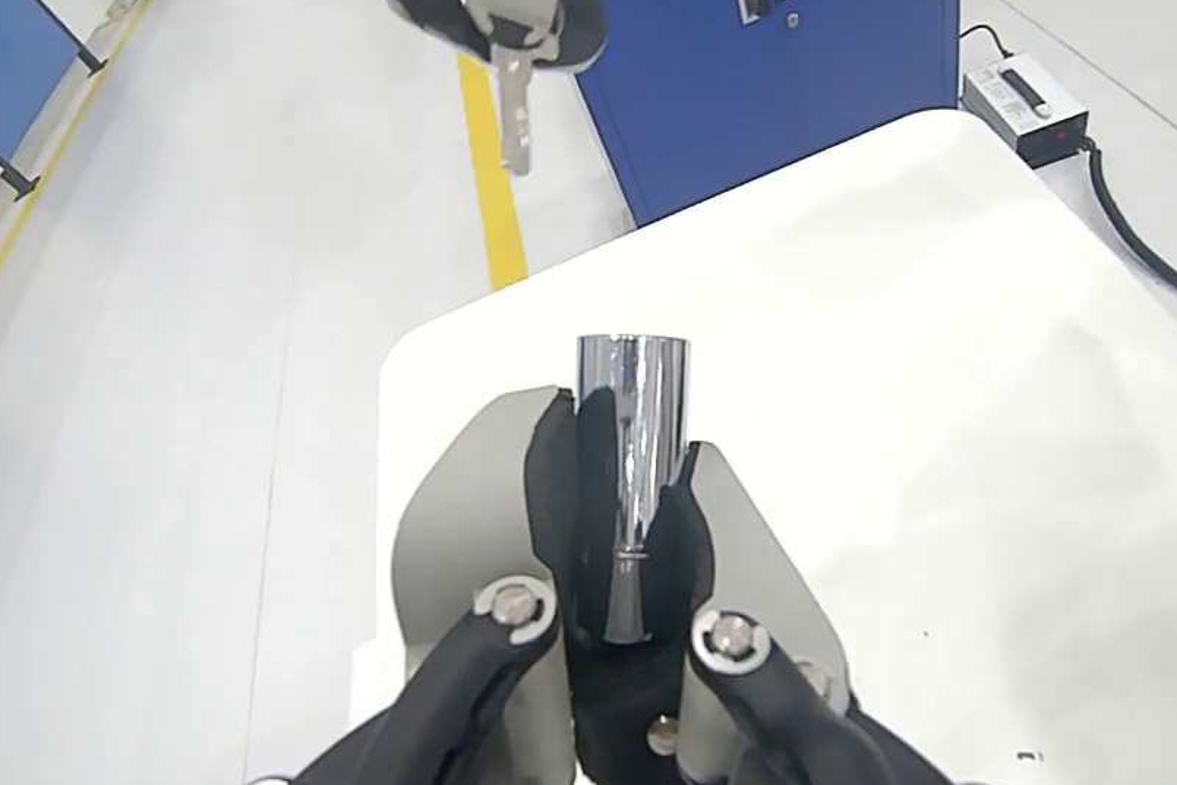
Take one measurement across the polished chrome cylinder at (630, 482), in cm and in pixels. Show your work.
Actual span ≈ 5.0 cm
Edges: (628, 642), (632, 336)
Span in the image = √((632 − 628)² + (642 − 336)²) = 306 px
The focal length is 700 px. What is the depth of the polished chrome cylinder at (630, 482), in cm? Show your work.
Depth = focal length × actual span / span in the image = 700 × 5.0 / 306 = 11.4 cm
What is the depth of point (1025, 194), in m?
0.536
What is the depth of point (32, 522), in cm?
186.7
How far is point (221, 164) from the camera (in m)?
2.661
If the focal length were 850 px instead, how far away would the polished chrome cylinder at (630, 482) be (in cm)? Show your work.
Depth = focal length × actual span / span in the image = 850 × 5.0 / 306 = 13.9 cm
